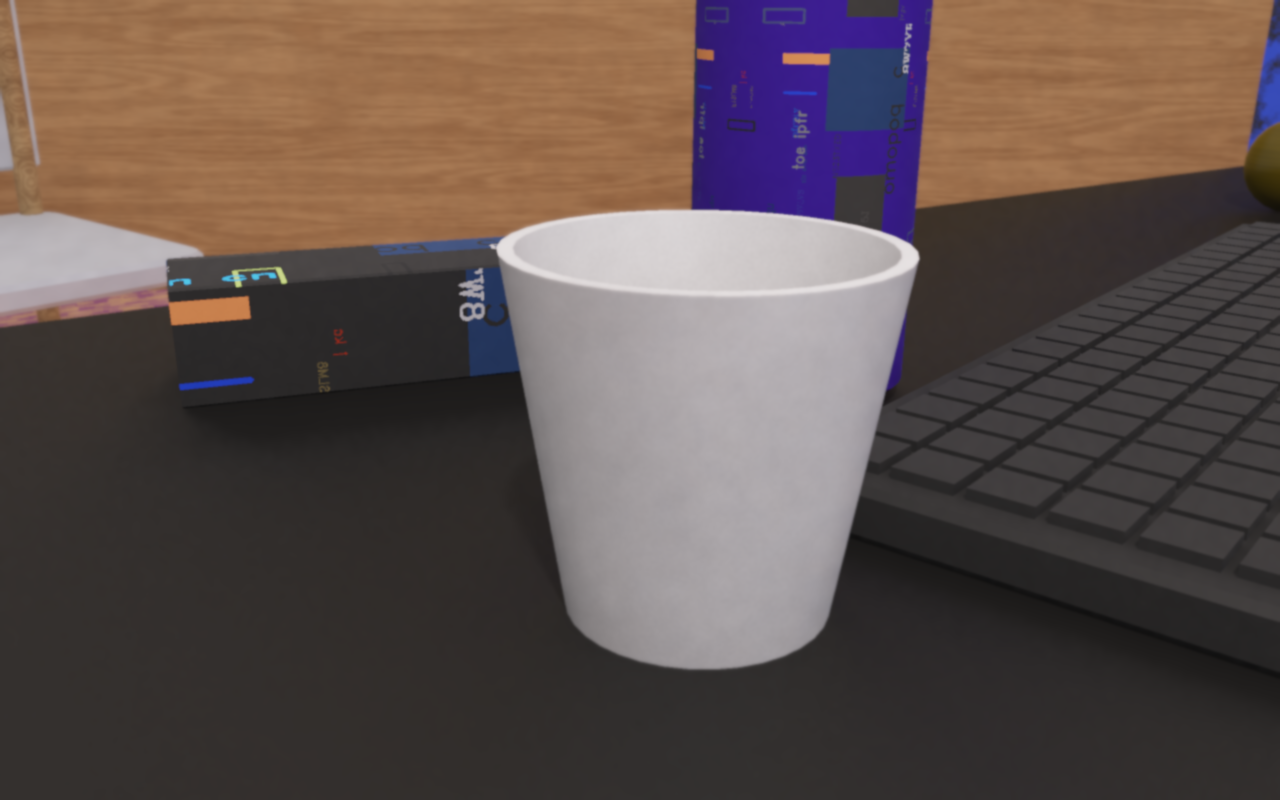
Q1. Please give distance of the box at column 337, row 319 from the spot at pixel column 1206, row 151. Round it. Answer in a sentence.
A1. The direct distance between the box at column 337, row 319 and the spot at pixel column 1206, row 151 works out to 132 inches.

Q2. Please give distance of the spot at pixel column 1152, row 462 from the spot at pixel column 694, row 656. Round it. Answer in a sentence.
A2. The direct distance between the spot at pixel column 1152, row 462 and the spot at pixel column 694, row 656 works out to 5 inches.

Q3. Please give distance of the spot at pixel column 650, row 507 from the spot at pixel column 638, row 265. Round it. Answer in a sentence.
A3. The direct distance between the spot at pixel column 650, row 507 and the spot at pixel column 638, row 265 works out to 3 inches.

Q4. Please give distance of the spot at pixel column 281, row 48 from the spot at pixel column 714, row 613. Round it. Answer in a sentence.
A4. The direct distance between the spot at pixel column 281, row 48 and the spot at pixel column 714, row 613 works out to 117 inches.

Q5. Is it the case that the cup at column 703, row 417 lies farther from the camera than the spot at pixel column 281, row 48?
A5. no

Q6. What's farther from the viewpoint: the box at column 337, row 319 or the spot at pixel column 650, row 507? Answer in a sentence.
A6. Looking at the box at column 337, row 319 and the spot at pixel column 650, row 507, the one further back is the box at column 337, row 319.

Q7. What's the depth to the spot at pixel column 714, row 613? Round it. Answer in a sentence.
A7. From the viewpoint of this photo, the spot at pixel column 714, row 613 is 8 inches away.

Q8. Less than 51 inches between the lens and the spot at pixel column 1206, row 151?
A8. no

